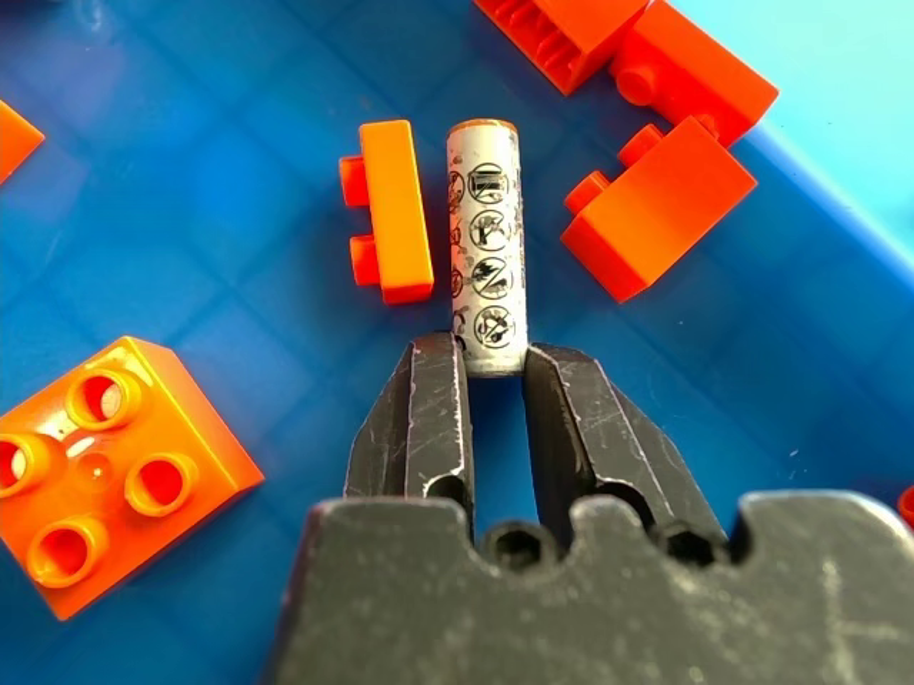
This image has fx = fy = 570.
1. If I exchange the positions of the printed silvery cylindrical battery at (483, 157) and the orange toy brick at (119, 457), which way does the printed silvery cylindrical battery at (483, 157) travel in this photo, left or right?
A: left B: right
A
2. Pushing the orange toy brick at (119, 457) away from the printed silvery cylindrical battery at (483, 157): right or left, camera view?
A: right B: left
B
